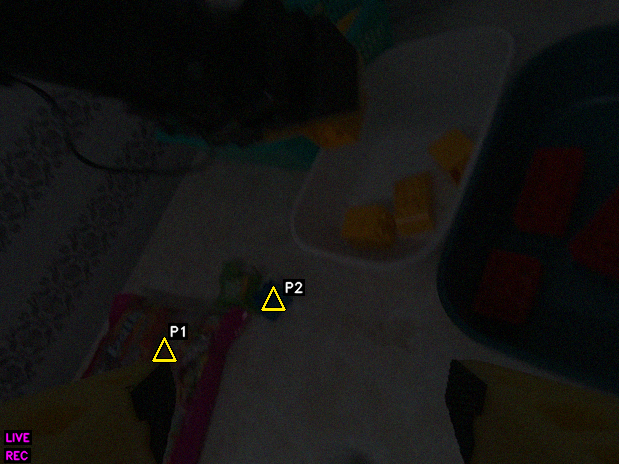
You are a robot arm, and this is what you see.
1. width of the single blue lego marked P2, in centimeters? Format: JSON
{"estimate_cm": 3.7}
